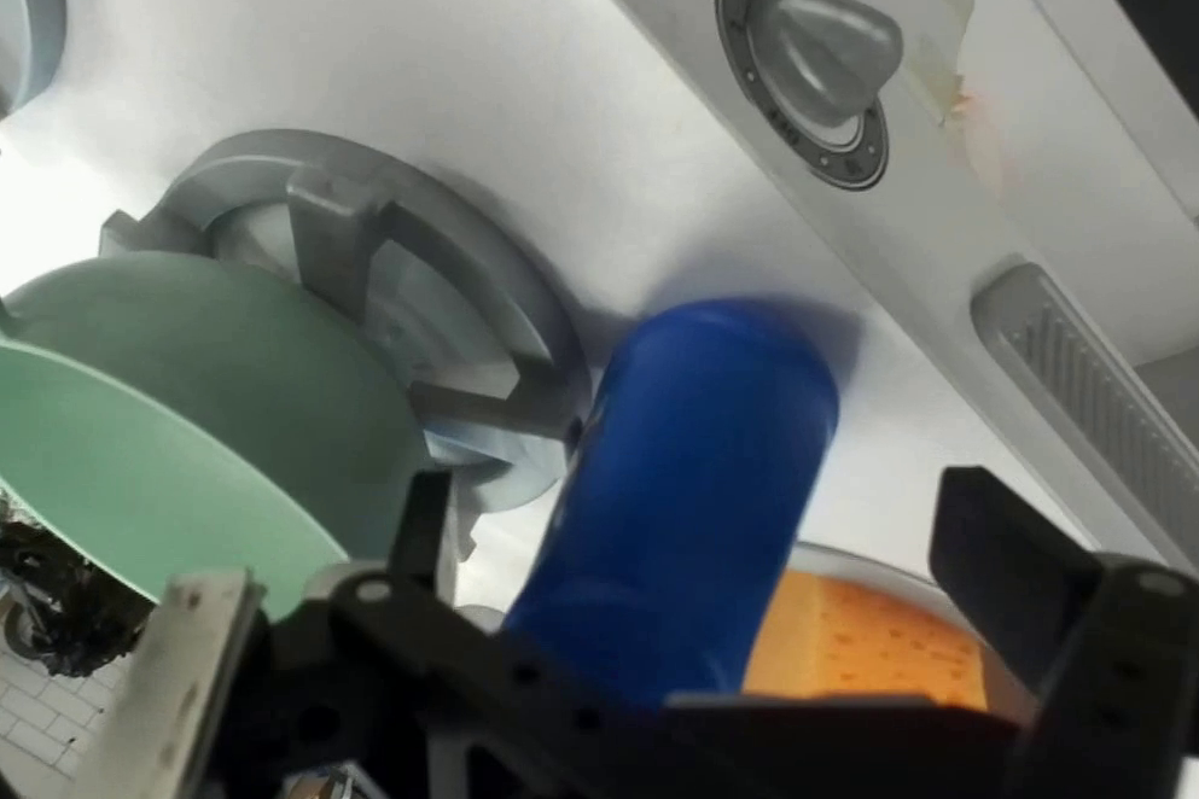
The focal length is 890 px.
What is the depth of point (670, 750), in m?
0.08
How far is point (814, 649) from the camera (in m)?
0.24
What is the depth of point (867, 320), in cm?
17.6
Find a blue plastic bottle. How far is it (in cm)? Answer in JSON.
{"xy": [667, 543], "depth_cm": 14.6}
